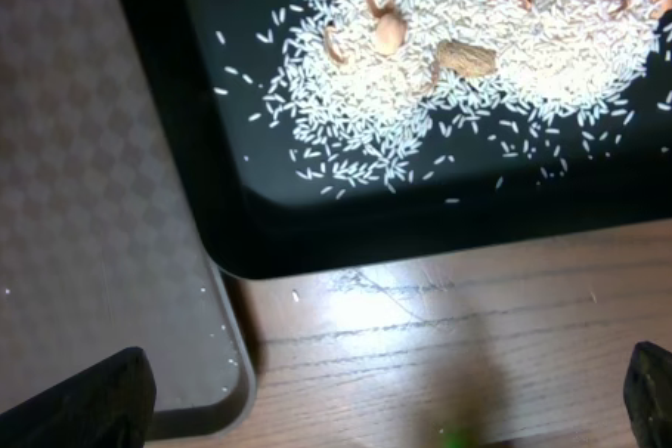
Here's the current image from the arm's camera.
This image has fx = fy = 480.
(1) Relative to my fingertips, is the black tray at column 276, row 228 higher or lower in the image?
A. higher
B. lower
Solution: A.
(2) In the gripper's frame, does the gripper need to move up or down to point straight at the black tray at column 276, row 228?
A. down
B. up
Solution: A.
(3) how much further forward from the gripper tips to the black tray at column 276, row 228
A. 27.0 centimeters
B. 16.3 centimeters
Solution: B.
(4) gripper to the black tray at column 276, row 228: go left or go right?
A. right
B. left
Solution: B.
